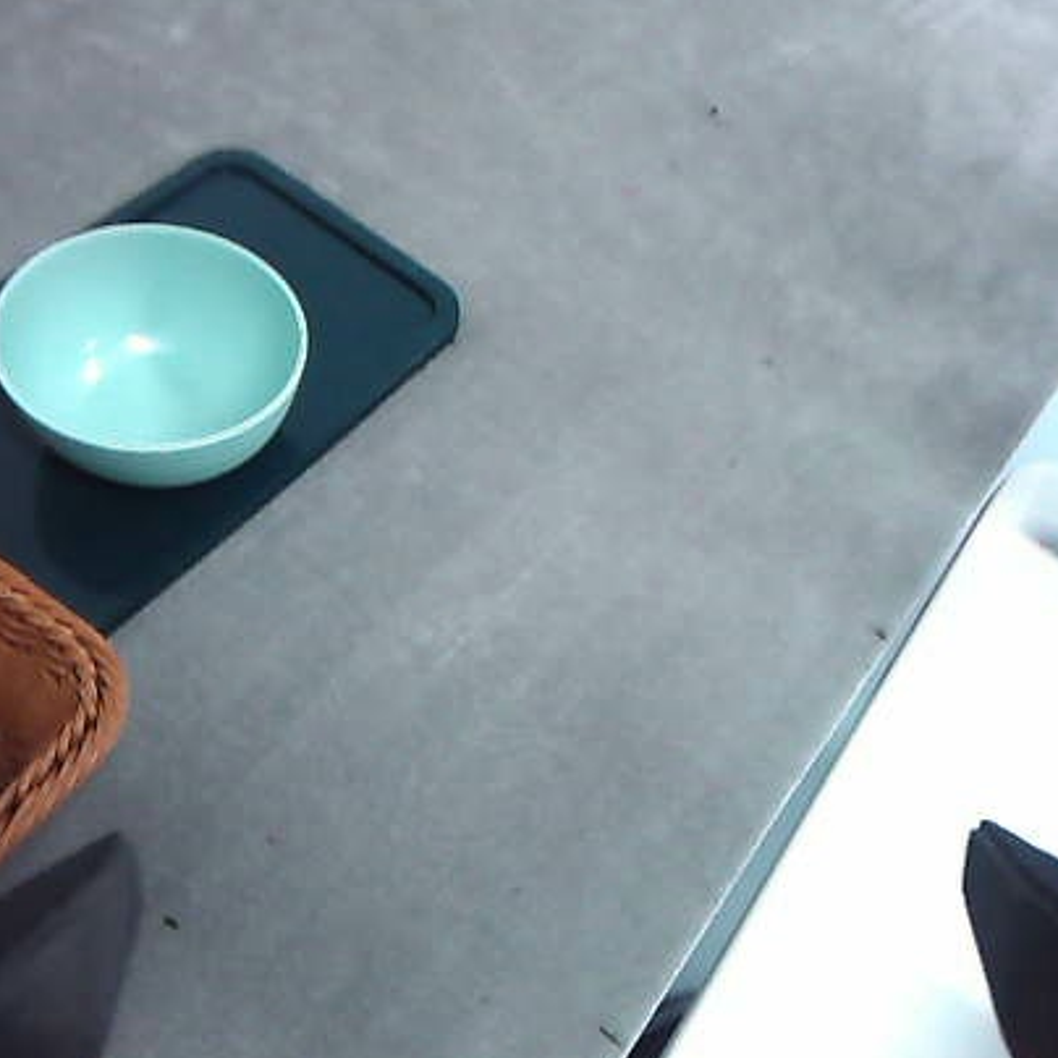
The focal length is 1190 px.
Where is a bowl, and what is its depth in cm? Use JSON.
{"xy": [150, 344], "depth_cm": 53.8}
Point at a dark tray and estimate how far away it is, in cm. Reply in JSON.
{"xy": [103, 546], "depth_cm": 48.6}
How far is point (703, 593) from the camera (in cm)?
53.2
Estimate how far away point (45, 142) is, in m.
0.607
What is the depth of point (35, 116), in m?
0.614
